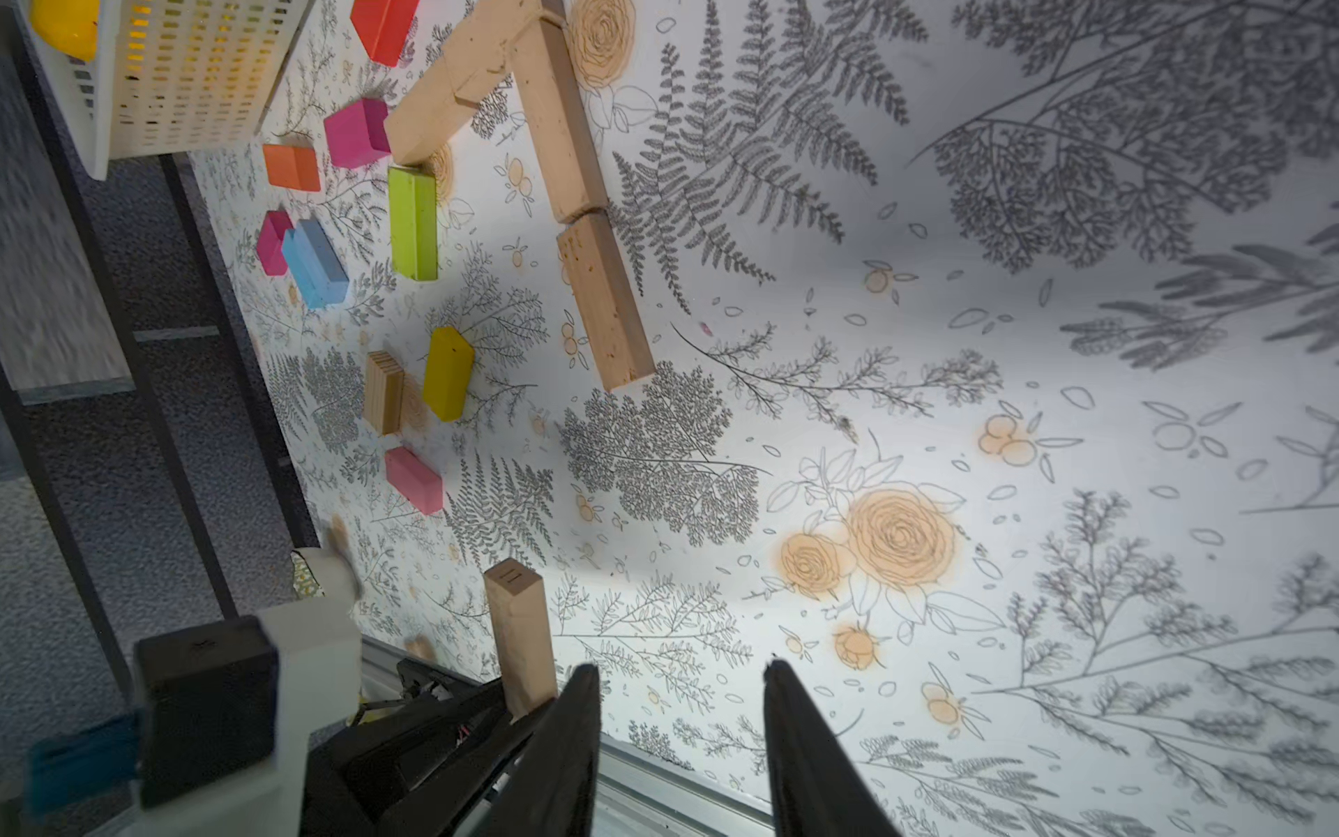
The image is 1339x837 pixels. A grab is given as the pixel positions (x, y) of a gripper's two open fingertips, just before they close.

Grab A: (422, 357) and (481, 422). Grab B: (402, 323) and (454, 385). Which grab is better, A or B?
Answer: A

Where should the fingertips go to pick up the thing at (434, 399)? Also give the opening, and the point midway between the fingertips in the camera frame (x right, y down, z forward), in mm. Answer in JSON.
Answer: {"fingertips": [[426, 347], [480, 412]], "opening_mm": 69, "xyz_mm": [-160, -28, 335]}

